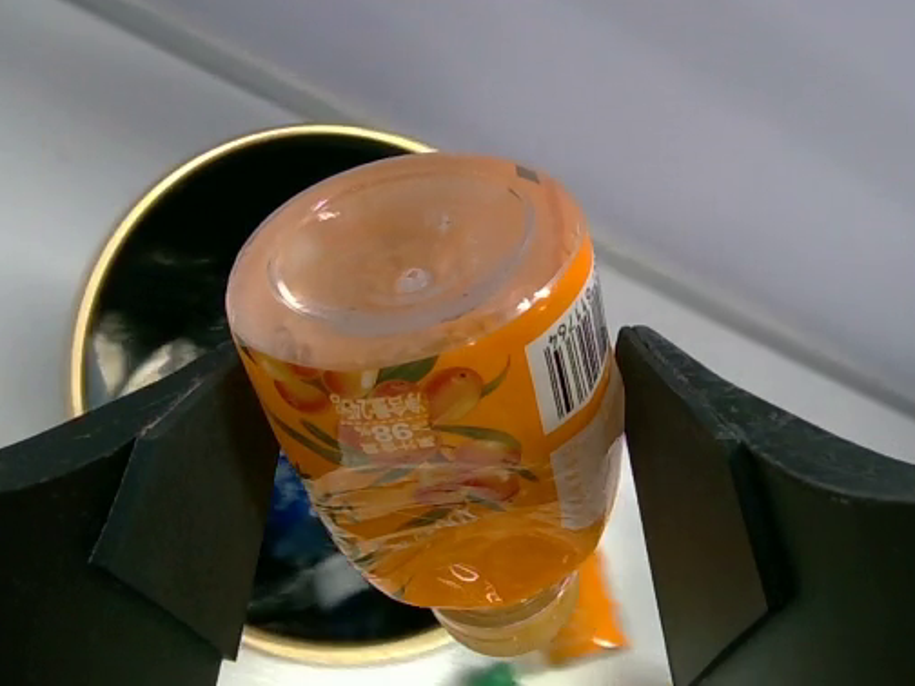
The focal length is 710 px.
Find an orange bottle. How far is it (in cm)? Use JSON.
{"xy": [414, 360], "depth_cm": 10.1}
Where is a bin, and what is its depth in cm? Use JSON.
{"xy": [97, 305], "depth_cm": 25.0}
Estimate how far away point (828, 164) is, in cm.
59.3
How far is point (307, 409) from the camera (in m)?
0.108
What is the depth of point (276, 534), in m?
0.370
